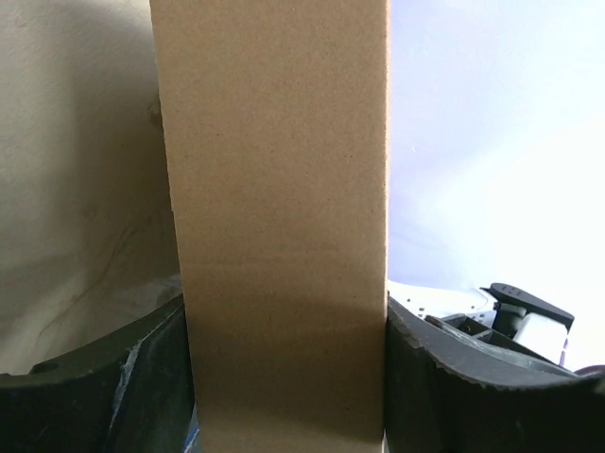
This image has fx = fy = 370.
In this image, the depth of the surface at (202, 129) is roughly 3.9 in.
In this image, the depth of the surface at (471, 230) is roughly 31.6 in.
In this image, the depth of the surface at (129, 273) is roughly 7.7 in.
